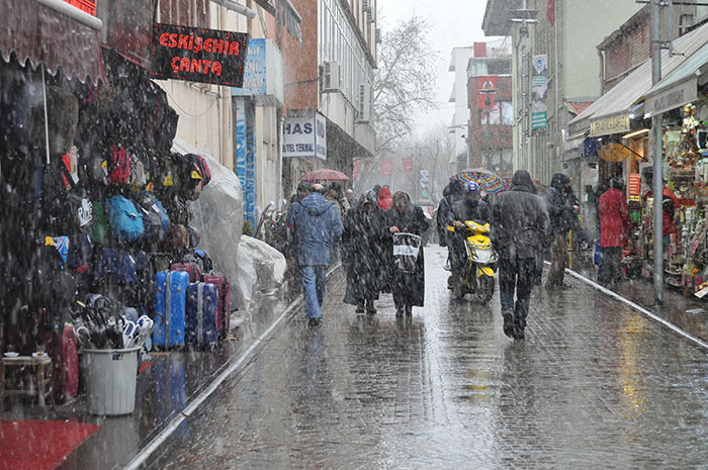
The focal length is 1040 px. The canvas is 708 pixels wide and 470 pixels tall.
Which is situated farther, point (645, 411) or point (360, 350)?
point (360, 350)

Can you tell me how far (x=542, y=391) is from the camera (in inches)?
329

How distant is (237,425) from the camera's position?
7.24 metres

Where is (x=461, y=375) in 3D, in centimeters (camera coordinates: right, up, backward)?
(94, -123, -914)

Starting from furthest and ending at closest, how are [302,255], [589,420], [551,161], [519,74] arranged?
[519,74], [551,161], [302,255], [589,420]

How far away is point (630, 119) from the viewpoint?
1759 cm

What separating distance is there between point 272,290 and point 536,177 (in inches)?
1371

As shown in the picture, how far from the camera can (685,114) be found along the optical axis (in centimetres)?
1595

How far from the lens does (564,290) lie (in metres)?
17.5

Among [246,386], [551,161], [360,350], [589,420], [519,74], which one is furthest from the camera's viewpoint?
[519,74]

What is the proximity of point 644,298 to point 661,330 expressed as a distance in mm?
3467

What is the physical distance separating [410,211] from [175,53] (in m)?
4.14

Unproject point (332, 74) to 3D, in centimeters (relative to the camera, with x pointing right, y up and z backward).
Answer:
(-66, 488, -3166)

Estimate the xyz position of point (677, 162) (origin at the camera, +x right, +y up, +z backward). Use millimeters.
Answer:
(4957, 1117, -16000)

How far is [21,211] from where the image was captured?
25.5 ft

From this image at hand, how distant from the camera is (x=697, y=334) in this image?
11586 millimetres

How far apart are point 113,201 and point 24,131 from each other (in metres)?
1.91

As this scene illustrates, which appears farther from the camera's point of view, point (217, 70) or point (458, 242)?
point (458, 242)

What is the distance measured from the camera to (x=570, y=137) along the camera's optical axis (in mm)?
22188

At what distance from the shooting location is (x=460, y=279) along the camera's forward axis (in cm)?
1573

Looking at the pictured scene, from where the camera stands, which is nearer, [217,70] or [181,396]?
[181,396]

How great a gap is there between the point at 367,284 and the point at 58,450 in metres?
7.98

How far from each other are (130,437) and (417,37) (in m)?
56.6
